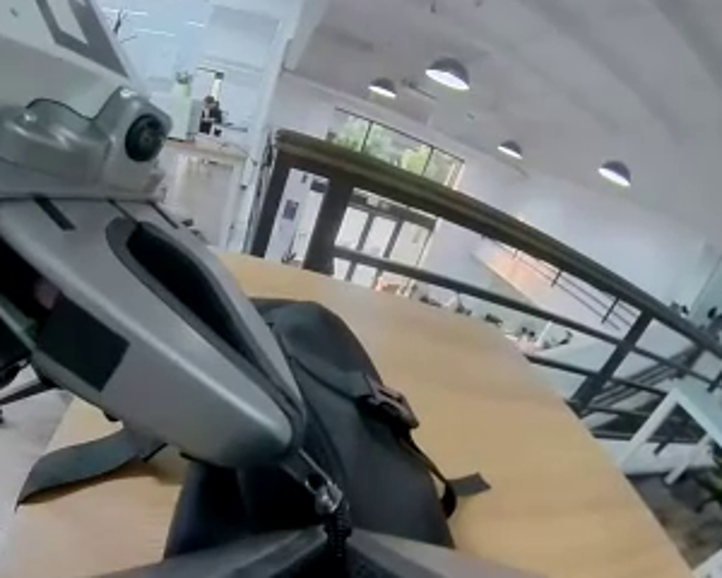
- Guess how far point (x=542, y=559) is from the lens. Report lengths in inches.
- Approximately 11.6 inches.
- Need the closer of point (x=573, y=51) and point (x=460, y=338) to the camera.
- Point (x=460, y=338).
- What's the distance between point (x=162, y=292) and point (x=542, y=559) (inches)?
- Approximately 16.6 inches.
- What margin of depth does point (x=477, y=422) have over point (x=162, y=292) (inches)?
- Approximately 15.4 inches.
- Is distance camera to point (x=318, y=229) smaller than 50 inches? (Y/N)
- Y.
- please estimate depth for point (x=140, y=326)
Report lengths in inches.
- Approximately 3.2 inches.
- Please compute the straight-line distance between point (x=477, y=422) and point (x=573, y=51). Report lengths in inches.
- Approximately 219.1 inches.
